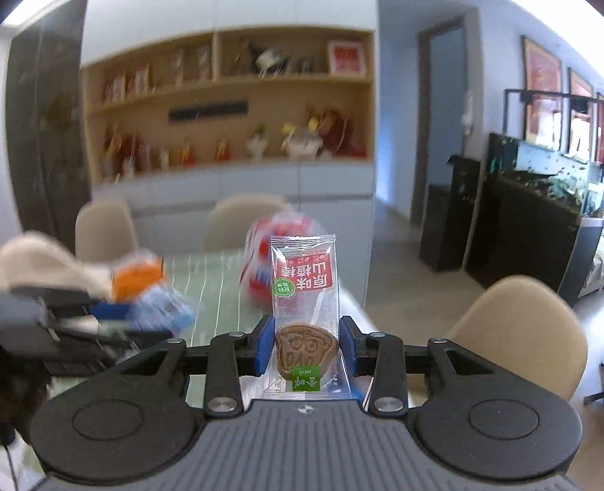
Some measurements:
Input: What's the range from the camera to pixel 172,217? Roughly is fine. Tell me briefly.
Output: It's about 5 ft away.
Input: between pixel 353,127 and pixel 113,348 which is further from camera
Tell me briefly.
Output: Looks like pixel 353,127.
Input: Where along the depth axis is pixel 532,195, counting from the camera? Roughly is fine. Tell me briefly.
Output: I'd estimate 5 ft.
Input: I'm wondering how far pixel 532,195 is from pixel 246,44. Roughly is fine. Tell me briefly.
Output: About 7 ft apart.
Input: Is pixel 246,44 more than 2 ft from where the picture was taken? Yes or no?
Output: Yes.
